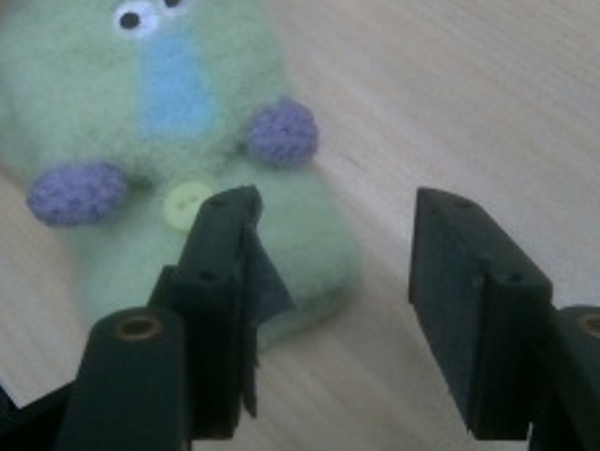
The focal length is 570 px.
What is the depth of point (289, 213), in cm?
11.8
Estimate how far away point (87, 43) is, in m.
0.137
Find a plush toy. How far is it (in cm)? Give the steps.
Location: (137, 111)
Edges: (34, 211), (295, 101)
Size in pixels = √((295 - 34)² + (211 - 101)²) = 283 px
True size ≈ 6.2 cm
Depth = focal length · true size / size in pixels = 570 · 6.2 / 283 = 12.5 cm
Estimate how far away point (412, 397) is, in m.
0.120
